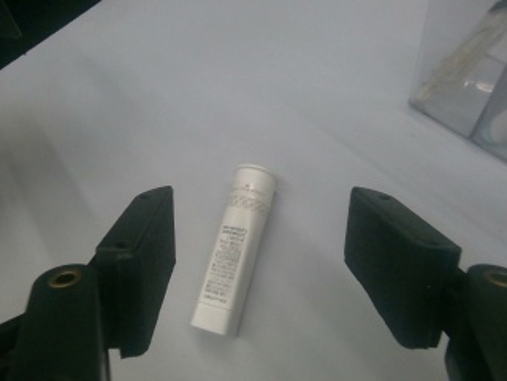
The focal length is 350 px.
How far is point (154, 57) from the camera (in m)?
0.304
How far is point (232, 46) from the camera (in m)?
0.284
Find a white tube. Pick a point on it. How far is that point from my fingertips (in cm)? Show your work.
Where the fingertips would meet: at (252, 210), depth: about 11.2 cm
White tube: at (219, 308), depth: about 16.5 cm
Ahead = object depth - fingertip depth = 16.5 - 11.2 = 5.3 cm
Right of the fingertips: about -1.1 cm
Down from the fingertips: about 5.0 cm
Total distance = sqrt(ahead^2 + right^2 + down^2) = sqrt(5.3^2 + (-1.1)^2 + 5.0^2) = 7.4 cm
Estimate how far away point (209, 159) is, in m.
0.235
